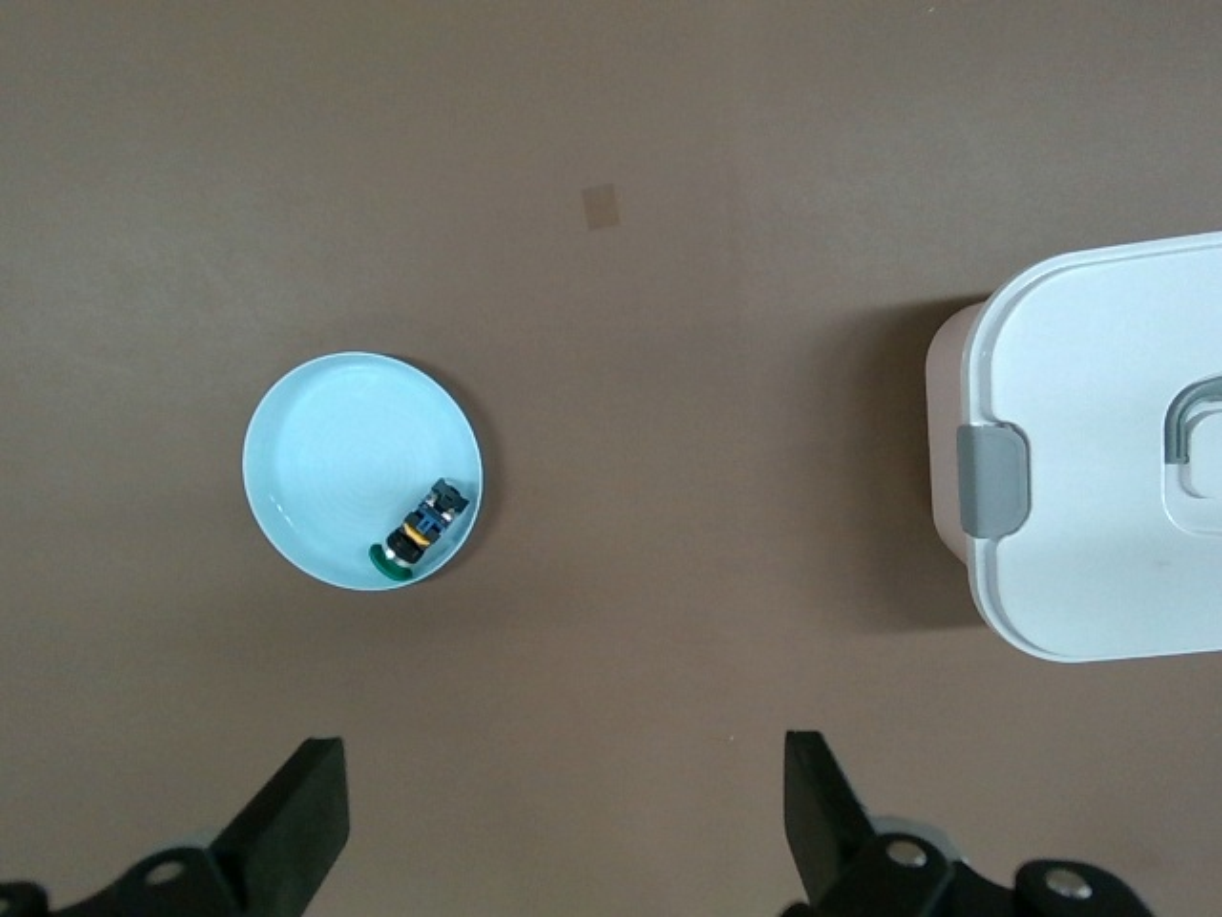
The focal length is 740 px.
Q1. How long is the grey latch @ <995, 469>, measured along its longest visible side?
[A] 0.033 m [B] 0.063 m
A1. B

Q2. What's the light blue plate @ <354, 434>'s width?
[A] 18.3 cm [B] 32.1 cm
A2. A

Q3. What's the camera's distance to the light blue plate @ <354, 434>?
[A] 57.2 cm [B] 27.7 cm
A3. A

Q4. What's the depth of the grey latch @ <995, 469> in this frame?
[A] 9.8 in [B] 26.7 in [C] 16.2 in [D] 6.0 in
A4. C

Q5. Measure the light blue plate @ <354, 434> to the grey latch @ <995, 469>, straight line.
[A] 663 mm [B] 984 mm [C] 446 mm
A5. C

